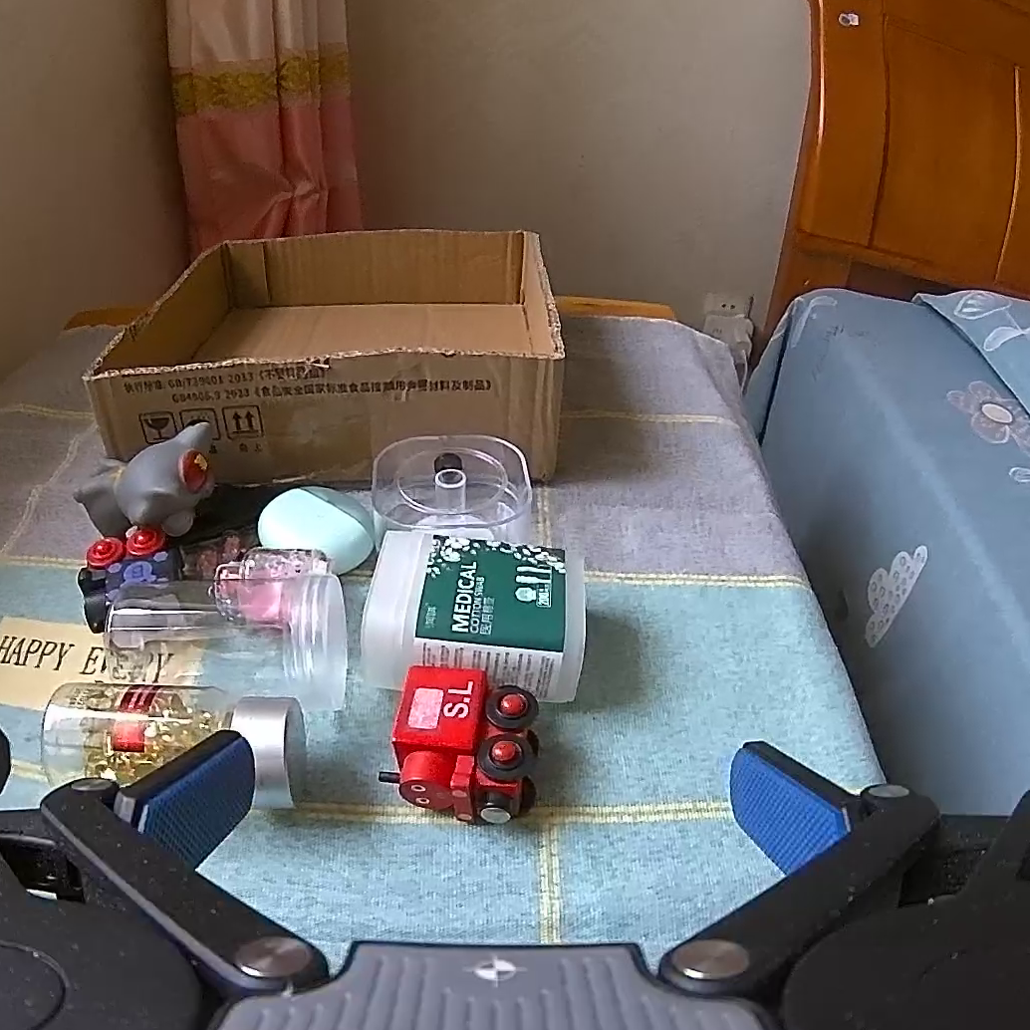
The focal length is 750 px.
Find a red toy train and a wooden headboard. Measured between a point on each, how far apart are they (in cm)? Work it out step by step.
Red toy train: at (467, 748), depth ≈ 24.5 cm
Wooden headboard: at (987, 132), depth ≈ 81.9 cm
Gap across the image ≈ 107.8 cm
Depth gap = 81.9 - 24.5 = 57.4 cm
Distance = √(gap across the image² + depth gap²) = √(107.8² + 57.4²) = 122.1 cm
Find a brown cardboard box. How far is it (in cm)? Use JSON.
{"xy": [284, 335], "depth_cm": 51.3}
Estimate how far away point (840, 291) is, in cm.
98.3
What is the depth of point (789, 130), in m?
1.005
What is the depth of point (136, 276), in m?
0.803
